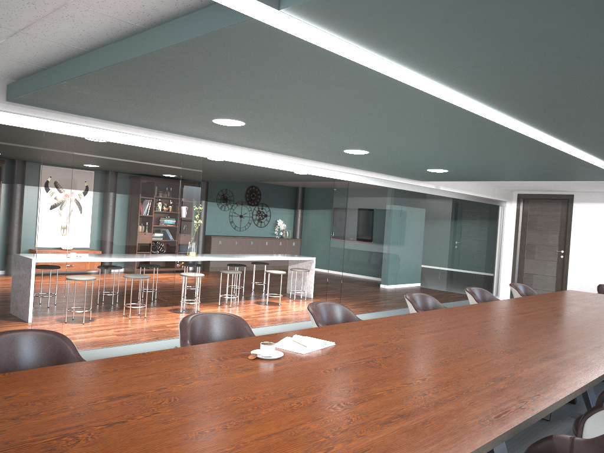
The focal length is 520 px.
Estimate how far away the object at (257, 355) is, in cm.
228.9
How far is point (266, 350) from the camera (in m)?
2.294
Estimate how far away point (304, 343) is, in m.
2.552
